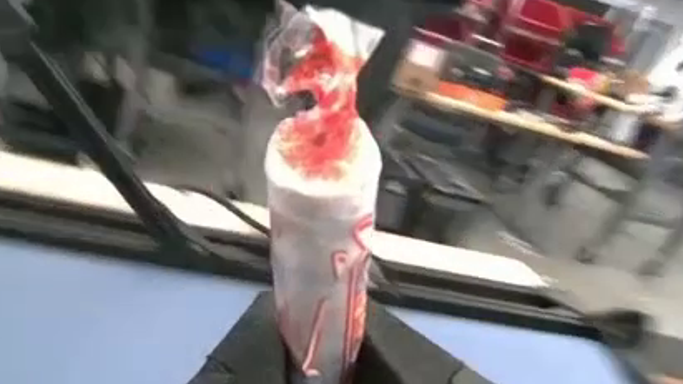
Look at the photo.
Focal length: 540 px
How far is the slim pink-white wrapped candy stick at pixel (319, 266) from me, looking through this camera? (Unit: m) The image puts the slim pink-white wrapped candy stick at pixel (319, 266) at a depth of 0.07 meters.
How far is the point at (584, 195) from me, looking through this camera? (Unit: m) The image puts the point at (584, 195) at a depth of 4.26 meters.
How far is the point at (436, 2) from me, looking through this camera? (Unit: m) The image puts the point at (436, 2) at a depth of 0.21 meters.
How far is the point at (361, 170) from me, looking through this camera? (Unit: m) The image puts the point at (361, 170) at a depth of 0.06 meters.
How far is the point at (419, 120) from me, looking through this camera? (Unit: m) The image puts the point at (419, 120) at a depth of 3.65 meters.
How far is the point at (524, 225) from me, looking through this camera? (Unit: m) The image puts the point at (524, 225) at a depth of 3.81 meters.
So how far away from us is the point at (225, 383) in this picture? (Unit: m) The camera is separated from the point at (225, 383) by 0.07 meters.
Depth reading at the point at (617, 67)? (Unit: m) The point at (617, 67) has a depth from the camera of 4.09 meters.
